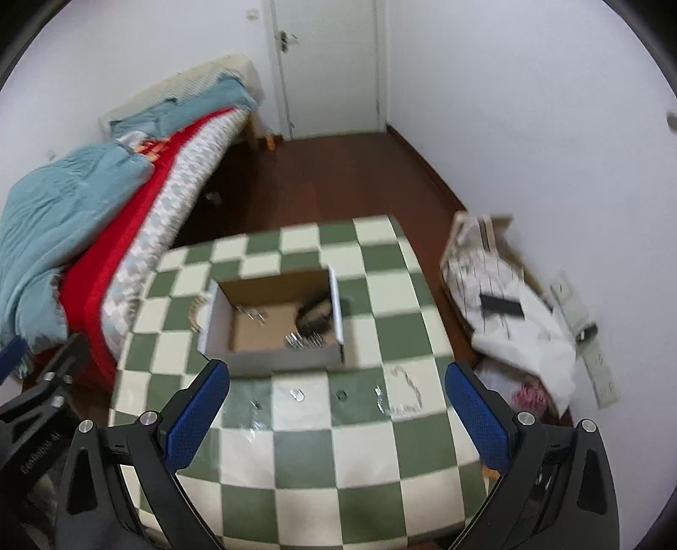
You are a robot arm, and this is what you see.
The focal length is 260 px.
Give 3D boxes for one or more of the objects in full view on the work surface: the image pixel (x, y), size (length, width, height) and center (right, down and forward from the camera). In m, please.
1. open cardboard box: [248, 347]; [0.186, 0.131, 0.069]; [-0.089, 0.067, 0.349] m

